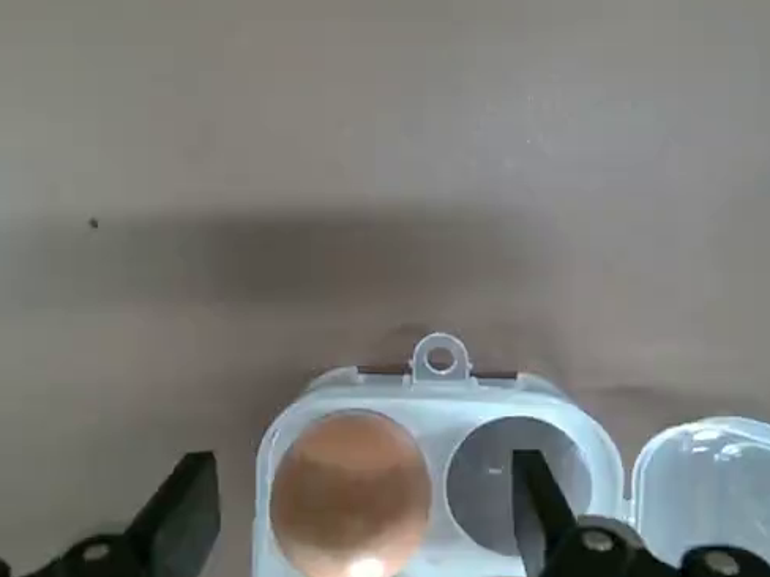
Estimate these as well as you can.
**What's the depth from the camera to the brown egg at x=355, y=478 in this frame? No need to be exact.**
6 in

